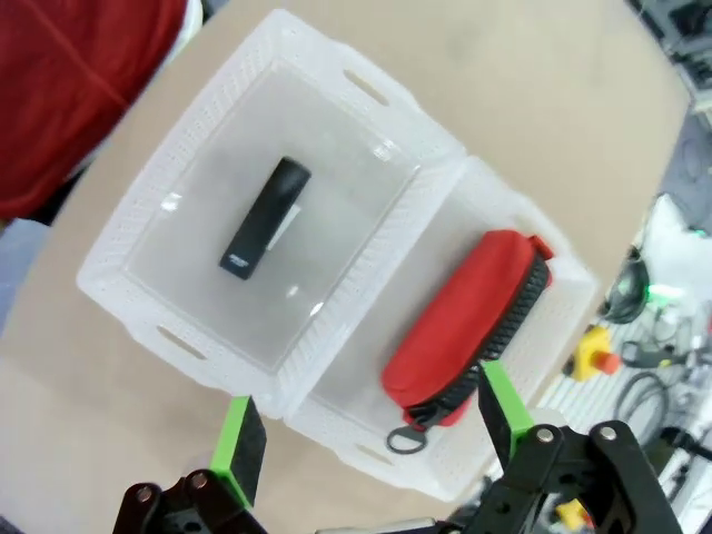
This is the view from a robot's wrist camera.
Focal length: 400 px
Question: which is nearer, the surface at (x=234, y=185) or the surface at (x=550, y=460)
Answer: The surface at (x=550, y=460) is the nearer one.

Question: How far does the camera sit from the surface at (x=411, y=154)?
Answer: 375 millimeters, roughly.

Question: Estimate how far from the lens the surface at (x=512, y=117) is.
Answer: Depth: 381 millimeters.

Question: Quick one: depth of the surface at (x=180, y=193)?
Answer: 341 millimeters.

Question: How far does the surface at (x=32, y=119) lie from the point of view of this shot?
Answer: Maybe 252 millimeters.

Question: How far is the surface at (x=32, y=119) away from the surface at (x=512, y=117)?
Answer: Somewhere around 466 millimeters.

